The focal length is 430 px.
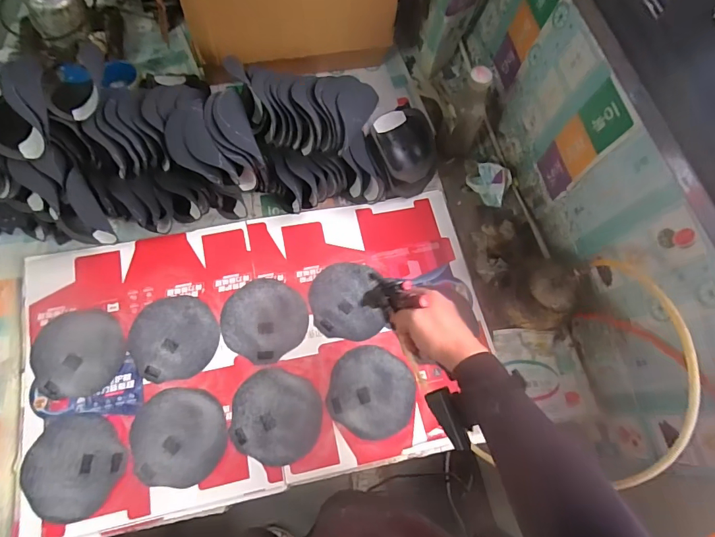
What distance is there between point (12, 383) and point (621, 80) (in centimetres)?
107.0

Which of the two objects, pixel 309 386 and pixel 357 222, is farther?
pixel 357 222

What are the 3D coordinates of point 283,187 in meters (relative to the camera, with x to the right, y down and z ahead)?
(-0.143, -0.155, 0.814)

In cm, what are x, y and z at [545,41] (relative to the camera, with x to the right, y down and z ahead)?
(33.6, -40.6, 77.3)

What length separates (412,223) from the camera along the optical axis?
875 millimetres

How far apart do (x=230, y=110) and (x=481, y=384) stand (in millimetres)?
569

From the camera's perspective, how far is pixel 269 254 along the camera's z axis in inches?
31.77

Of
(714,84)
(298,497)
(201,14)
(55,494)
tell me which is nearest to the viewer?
(714,84)

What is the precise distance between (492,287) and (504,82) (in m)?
0.45

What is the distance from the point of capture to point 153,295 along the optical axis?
2.502ft

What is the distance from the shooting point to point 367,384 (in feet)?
2.40

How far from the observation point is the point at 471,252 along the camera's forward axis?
33.47 inches

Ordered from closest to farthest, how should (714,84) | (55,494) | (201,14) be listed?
(714,84), (55,494), (201,14)

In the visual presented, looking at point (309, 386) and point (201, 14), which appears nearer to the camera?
point (309, 386)

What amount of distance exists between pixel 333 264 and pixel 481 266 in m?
0.29

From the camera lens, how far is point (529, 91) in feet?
2.77

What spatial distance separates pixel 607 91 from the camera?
2.161 feet

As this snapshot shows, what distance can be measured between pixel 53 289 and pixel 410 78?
89.4 cm

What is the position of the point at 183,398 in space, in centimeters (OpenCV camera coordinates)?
(-29.1, 21.6, 70.0)

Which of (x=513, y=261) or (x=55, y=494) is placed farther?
(x=513, y=261)

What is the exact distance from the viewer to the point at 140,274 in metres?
0.77

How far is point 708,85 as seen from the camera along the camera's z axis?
1.715 feet

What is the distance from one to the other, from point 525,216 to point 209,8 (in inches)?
28.91
